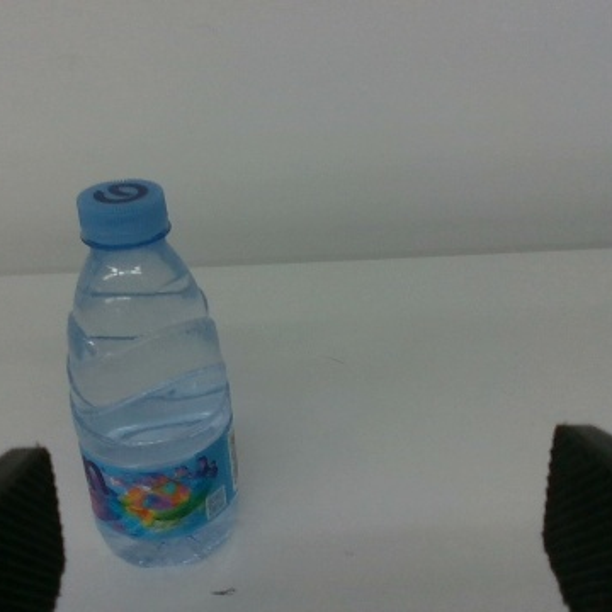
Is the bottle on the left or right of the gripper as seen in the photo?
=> left
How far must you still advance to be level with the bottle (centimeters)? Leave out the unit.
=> 15.9
